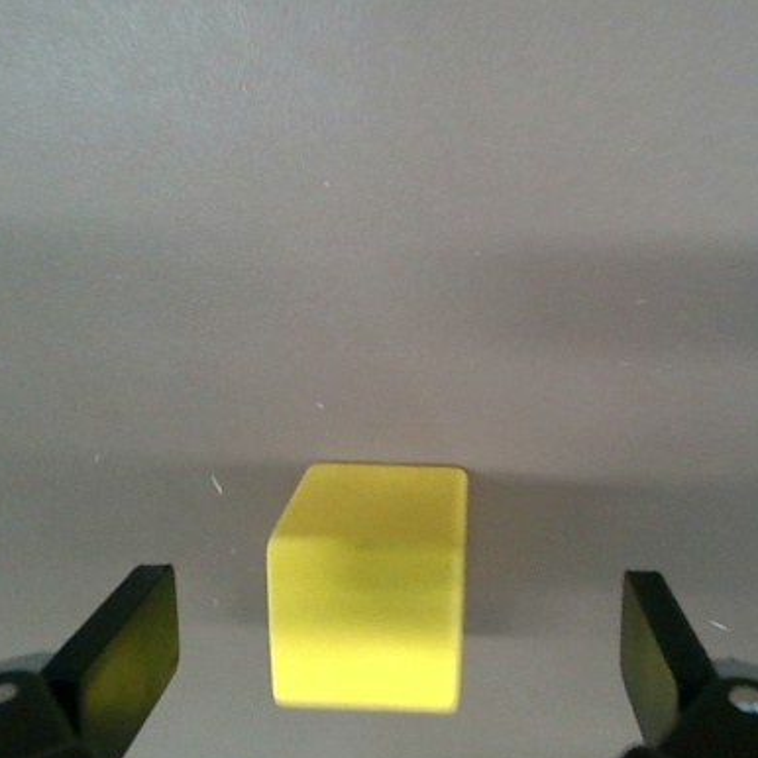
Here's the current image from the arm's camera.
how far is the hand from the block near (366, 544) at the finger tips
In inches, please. 1.2
